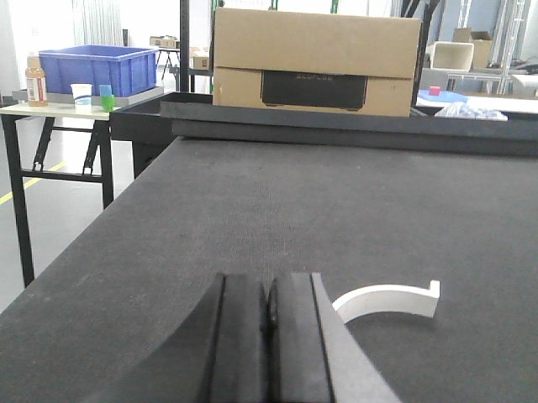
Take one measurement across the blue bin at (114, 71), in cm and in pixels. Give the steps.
Real span ~ 42.6 cm
Opposite edges: (42, 68), (155, 73)
Apparent span = sqrt((155 - 42)**2 + (73 - 68)**2) = 113 px
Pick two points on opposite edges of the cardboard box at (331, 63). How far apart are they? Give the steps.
Real span ~ 45.6 cm
Opposite edges: (214, 56), (415, 68)
Apparent span = sqrt((415 - 214)**2 + (68 - 56)**2) = 201 px
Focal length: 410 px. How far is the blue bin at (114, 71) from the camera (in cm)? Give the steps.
Depth = focal length * real span / apparent span = 410 * 42.6 / 113 = 154.6 cm
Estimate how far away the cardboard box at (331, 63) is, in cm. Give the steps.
Depth = focal length * real span / apparent span = 410 * 45.6 / 201 = 93.0 cm
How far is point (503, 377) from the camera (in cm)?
31.8
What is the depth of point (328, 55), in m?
0.926
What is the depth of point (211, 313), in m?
0.093
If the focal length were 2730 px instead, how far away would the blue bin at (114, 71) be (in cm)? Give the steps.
Depth = focal length * real span / apparent span = 2730 * 42.6 / 113 = 1029.2 cm
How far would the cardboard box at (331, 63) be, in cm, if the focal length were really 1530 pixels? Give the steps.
Depth = focal length * real span / apparent span = 1530 * 45.6 / 201 = 347.1 cm
